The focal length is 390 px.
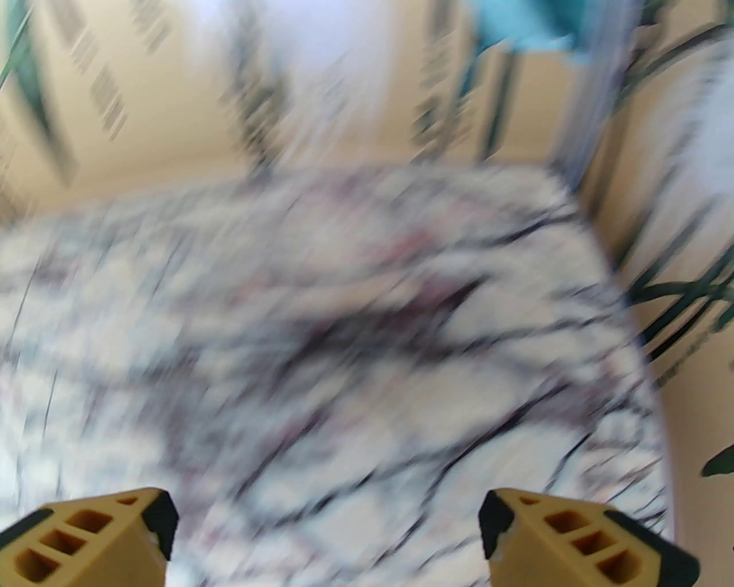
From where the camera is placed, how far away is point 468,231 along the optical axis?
1.195 ft

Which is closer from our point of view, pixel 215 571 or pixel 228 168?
pixel 215 571

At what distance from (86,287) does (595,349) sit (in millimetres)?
512

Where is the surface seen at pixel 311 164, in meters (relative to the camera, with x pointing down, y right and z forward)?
(-0.160, -0.024, 0.447)

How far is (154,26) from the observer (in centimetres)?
27.4

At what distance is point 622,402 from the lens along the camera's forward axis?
0.256 m

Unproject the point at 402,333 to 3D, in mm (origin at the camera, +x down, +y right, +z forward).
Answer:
(30, 58, 309)

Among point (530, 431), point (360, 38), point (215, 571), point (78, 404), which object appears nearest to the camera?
point (215, 571)

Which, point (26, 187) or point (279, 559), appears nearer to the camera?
point (279, 559)

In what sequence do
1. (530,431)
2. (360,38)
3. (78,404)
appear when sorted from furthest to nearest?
(360,38), (78,404), (530,431)

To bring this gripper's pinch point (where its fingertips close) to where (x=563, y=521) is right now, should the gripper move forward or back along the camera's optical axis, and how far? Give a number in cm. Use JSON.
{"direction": "back", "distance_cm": 2.5}

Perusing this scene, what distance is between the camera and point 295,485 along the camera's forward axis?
0.815ft

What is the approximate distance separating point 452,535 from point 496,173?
1.268 feet

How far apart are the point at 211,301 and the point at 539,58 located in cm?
44.0

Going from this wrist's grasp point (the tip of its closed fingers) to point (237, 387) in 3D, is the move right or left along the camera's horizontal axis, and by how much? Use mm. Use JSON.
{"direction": "left", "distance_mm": 75}

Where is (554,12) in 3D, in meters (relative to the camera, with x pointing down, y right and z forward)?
(-0.307, 0.242, 0.263)

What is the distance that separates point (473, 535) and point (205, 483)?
0.652 ft

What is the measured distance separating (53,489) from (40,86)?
43.0 centimetres

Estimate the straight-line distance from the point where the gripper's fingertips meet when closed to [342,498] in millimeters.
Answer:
177

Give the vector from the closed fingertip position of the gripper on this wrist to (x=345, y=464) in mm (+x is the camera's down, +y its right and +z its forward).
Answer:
(70, 8, 165)

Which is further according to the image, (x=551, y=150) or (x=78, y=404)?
(x=551, y=150)

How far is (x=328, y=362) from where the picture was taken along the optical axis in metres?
0.299

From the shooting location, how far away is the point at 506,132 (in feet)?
1.356

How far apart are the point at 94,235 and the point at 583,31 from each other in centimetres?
63.0

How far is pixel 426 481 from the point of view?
0.244 metres

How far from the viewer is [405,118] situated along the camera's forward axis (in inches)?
15.80

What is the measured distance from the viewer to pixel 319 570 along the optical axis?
0.213 m
